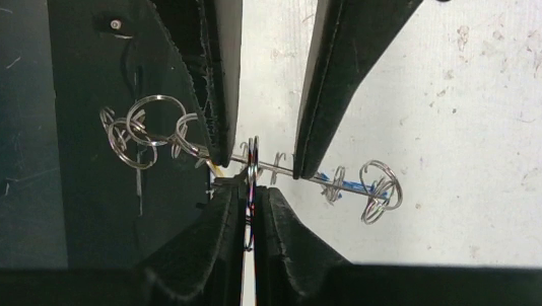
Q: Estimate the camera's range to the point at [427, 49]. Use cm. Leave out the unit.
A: 39.3
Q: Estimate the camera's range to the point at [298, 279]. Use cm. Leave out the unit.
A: 7.0
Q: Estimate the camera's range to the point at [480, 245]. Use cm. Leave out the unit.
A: 43.6
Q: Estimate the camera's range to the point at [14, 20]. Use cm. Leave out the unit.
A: 36.0
